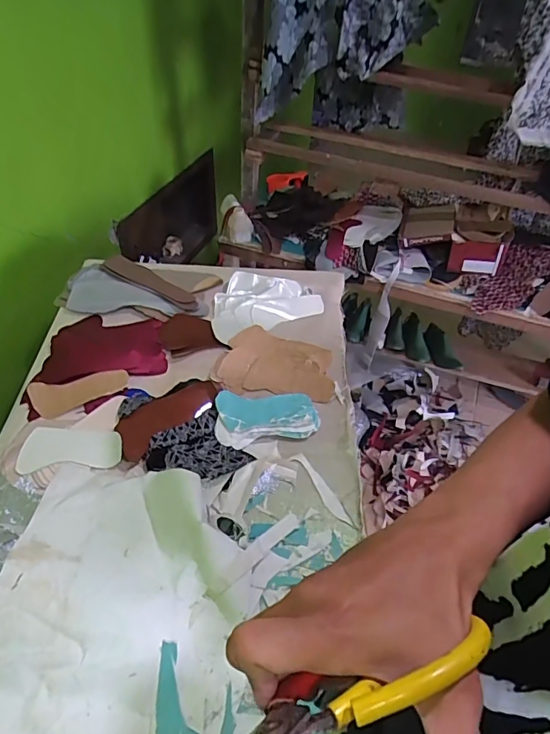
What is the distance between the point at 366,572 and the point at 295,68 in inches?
44.92

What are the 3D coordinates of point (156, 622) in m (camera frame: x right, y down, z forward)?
(-0.152, 0.327, 0.602)

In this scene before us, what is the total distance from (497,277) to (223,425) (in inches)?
36.55

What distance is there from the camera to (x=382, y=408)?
5.899 feet

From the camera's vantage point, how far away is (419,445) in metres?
1.721

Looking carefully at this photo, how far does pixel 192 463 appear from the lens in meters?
0.765

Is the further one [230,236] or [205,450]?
[230,236]

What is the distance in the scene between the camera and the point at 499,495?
0.302 metres

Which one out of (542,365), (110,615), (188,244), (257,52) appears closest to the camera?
(110,615)

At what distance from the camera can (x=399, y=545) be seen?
0.895 ft

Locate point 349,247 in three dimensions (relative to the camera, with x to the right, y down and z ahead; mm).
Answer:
(206, -332, 1302)

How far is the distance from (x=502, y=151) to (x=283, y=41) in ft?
2.090

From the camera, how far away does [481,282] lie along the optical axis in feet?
4.251

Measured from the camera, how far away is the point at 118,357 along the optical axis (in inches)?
34.90

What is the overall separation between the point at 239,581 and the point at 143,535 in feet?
0.509

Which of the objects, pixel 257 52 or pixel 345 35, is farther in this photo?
pixel 257 52

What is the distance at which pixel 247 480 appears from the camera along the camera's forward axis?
29.80 inches

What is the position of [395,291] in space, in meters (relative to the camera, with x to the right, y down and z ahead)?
(0.345, -0.215, 1.345)

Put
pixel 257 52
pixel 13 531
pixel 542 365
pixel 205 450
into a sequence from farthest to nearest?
pixel 542 365
pixel 257 52
pixel 205 450
pixel 13 531

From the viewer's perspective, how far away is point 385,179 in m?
1.367

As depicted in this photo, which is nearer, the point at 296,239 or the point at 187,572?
the point at 187,572

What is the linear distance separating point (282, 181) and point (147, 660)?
1.351 meters

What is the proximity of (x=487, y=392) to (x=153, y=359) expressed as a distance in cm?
138.5
